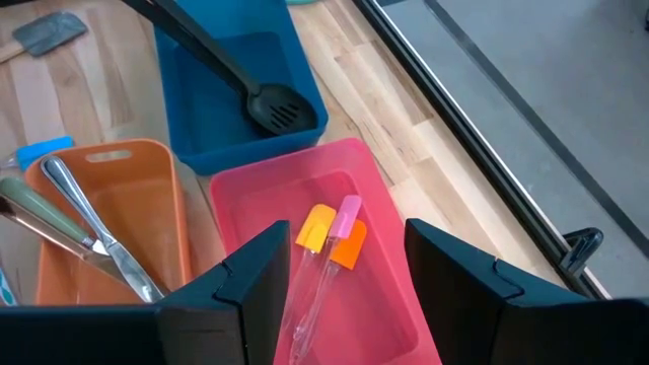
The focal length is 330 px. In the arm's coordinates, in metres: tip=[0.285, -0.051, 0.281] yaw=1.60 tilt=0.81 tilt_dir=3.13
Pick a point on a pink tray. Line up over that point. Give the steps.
Pink tray: pixel (372, 333)
Going straight down, the gripper lands at: (319, 308)
Gap right in the image ≈ 0.060 m
Gap up in the image ≈ -0.026 m
Image right, in the arm's axes = (cos(yaw), sin(yaw)) = (cos(1.60), sin(1.60)) = (-0.029, 1.000)
Image up, in the arm's axes = (-sin(yaw), cos(yaw)) = (-1.000, -0.029)
Move = gap right * image right + gap up * image up = 0.060 * (-0.029, 1.000) + (-0.026) * (-1.000, -0.029) = (0.024, 0.061) m
Target = tip + move = (0.285, -0.051) + (0.024, 0.061) = (0.309, 0.010) m
Distance to move = sqrt(0.024^2 + 0.061^2) = 0.066 m
Lined up before moving (within 0.02 m)? 0.066 >= 0.02, so no
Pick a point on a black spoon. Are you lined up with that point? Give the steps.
Black spoon: pixel (278, 107)
Going straight down, the gripper lands at: (319, 308)
Gap right in the image ≈ -0.059 m
Gap up in the image ≈ 0.247 m
Image right, in the arm's axes = (cos(yaw), sin(yaw)) = (cos(1.60), sin(1.60)) = (-0.029, 1.000)
Image up, in the arm's axes = (-sin(yaw), cos(yaw)) = (-1.000, -0.029)
Move = gap right * image right + gap up * image up = -0.059 * (-0.029, 1.000) + 0.247 * (-1.000, -0.029) = (-0.245, -0.066) m
Target = tip + move = (0.285, -0.051) + (-0.245, -0.066) = (0.040, -0.117) m
Distance to move = sqrt((-0.245)^2 + (-0.066)^2) = 0.254 m
Lined up (within 0.02 m)? 0.254 >= 0.02, so no
